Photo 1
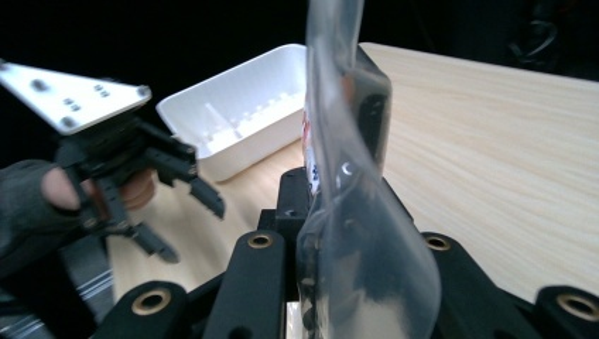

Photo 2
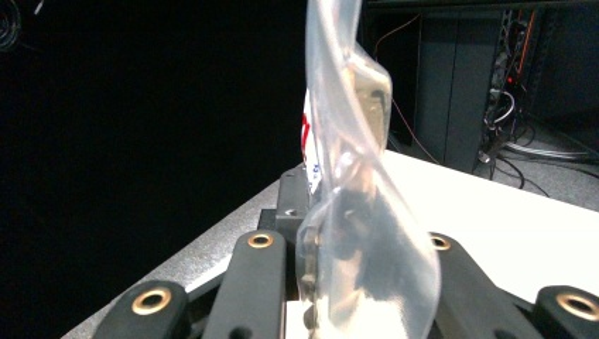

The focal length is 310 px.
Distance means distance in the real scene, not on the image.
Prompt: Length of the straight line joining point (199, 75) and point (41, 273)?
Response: 66.1 centimeters.

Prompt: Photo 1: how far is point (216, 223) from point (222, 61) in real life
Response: 85.2 centimeters.

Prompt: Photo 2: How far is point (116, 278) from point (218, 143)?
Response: 51.6 centimeters.

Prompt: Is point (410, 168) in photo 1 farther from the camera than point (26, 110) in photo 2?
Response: Nope.

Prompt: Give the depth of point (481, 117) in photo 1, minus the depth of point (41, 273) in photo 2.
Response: -38.9 centimeters.

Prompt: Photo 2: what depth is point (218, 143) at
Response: 101.8 centimeters.

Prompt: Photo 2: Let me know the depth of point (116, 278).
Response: 92.5 centimeters.

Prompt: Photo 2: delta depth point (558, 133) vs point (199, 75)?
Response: 54.6 centimeters.

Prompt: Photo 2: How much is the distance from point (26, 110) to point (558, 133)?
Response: 198.1 centimeters.

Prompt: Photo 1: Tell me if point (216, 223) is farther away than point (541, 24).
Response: Nope.

